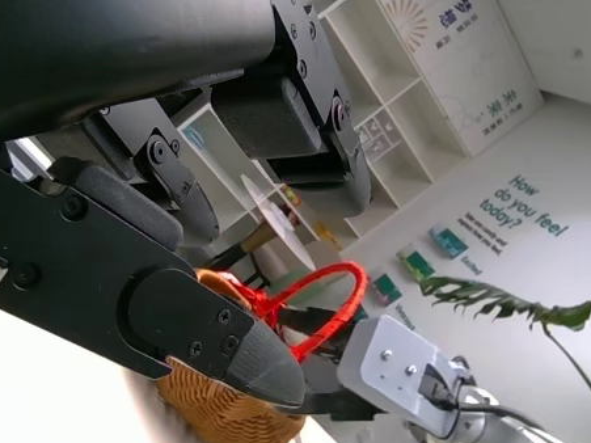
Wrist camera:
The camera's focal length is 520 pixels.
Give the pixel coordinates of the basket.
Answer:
(235, 416)
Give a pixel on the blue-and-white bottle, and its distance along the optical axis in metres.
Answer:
I don't see a blue-and-white bottle.
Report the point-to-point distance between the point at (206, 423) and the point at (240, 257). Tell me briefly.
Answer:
My estimate is 2.54 metres.
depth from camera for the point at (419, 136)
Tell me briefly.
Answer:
Around 3.91 metres.
